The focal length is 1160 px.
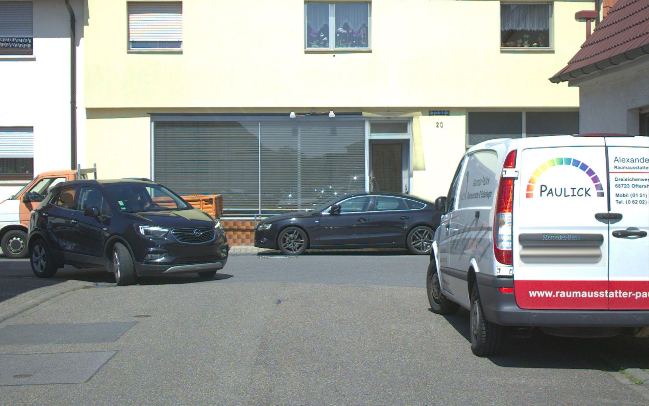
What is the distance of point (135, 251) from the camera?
1765cm

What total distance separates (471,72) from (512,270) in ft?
63.0

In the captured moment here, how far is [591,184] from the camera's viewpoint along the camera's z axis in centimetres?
909

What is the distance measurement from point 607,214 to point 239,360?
3247mm

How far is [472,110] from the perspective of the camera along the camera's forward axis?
28.0 metres

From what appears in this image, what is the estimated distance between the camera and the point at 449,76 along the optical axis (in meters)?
27.8

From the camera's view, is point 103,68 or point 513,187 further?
point 103,68

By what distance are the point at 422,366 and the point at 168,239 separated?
8691 millimetres

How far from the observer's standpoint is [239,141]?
3202cm

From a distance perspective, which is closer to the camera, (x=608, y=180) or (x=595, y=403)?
(x=595, y=403)

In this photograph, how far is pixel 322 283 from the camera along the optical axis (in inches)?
696

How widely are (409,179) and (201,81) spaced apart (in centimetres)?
719

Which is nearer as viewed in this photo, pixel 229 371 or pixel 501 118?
pixel 229 371

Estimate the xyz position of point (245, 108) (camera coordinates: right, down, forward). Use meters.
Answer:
(-1.85, -2.16, 27.94)

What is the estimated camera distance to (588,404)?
317 inches

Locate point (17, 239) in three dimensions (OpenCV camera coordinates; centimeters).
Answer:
(-658, 86, 2504)

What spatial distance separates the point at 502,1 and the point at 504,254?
64.2ft

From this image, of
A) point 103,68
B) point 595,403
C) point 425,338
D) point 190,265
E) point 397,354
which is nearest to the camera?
point 595,403

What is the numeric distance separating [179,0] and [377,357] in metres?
19.2

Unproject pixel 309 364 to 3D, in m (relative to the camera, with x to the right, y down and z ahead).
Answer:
(-0.11, 1.37, 9.68)

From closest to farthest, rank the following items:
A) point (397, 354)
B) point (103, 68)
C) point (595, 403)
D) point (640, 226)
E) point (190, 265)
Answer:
point (595, 403) → point (640, 226) → point (397, 354) → point (190, 265) → point (103, 68)

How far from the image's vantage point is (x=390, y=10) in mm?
27813

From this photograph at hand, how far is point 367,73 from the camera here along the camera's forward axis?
2781cm
